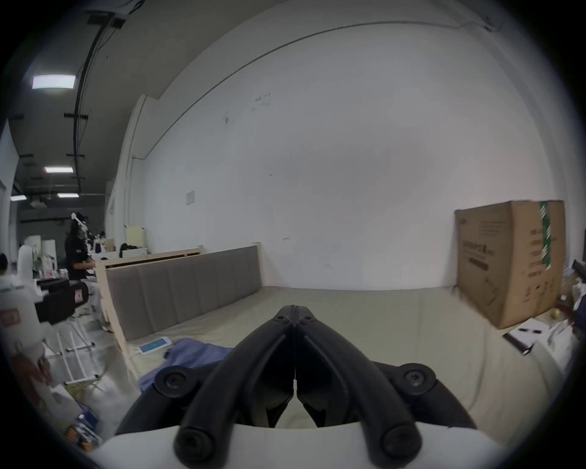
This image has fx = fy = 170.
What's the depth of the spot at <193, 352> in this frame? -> about 0.48 m
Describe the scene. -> A black gripper points toward a wide, pale covered surface in front of a white wall. A cardboard box stands on the right, and a grey padded panel and a crumpled blue cloth are on the left. Further back on the left is a workspace with ceiling lights and equipment.
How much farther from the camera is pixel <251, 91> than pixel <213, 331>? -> about 0.80 m
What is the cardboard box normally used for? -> Storing or shipping things
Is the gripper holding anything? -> No, the gripper isn't holding anything.
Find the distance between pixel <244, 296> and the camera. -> about 1.23 m
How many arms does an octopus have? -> An octopus has eight arms.
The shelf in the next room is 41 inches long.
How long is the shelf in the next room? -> The shelf in the next room is 41 inches long.
